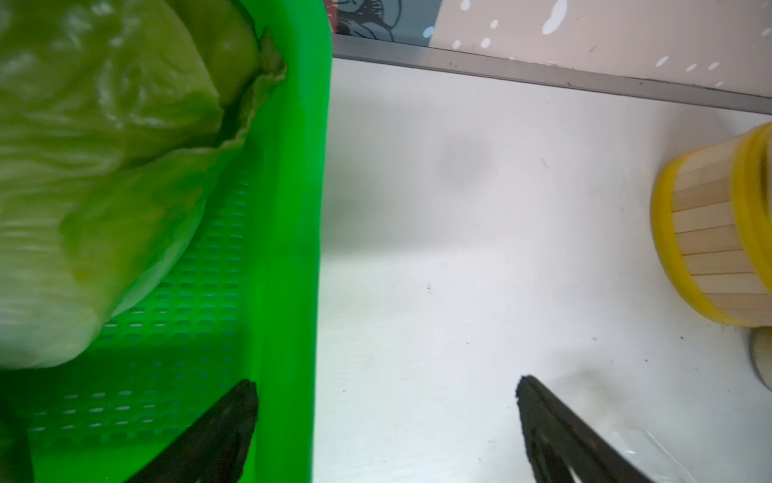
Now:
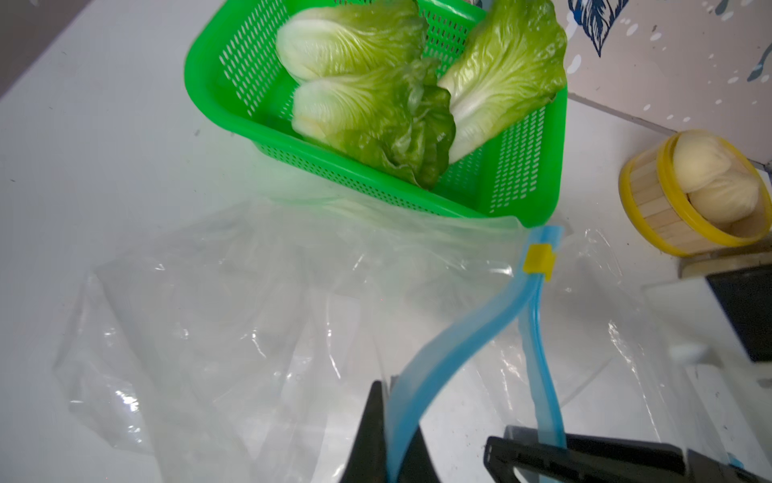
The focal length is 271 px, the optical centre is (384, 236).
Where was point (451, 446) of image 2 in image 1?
out of view
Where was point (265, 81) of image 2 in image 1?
out of view
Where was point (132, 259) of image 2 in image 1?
out of view
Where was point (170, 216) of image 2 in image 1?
out of view
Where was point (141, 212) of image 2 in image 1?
out of view
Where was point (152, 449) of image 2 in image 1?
out of view
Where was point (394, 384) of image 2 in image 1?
moved
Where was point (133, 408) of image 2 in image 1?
out of view
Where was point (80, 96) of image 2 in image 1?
out of view
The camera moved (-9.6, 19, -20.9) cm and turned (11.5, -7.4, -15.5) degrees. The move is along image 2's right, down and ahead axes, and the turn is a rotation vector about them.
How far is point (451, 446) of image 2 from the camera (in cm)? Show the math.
Same point in image 1: out of view, so can't triangulate
Estimated depth ≈ 27.5 cm
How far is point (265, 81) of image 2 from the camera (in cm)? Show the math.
Same point in image 1: out of view, so can't triangulate
Estimated depth ≈ 33.5 cm
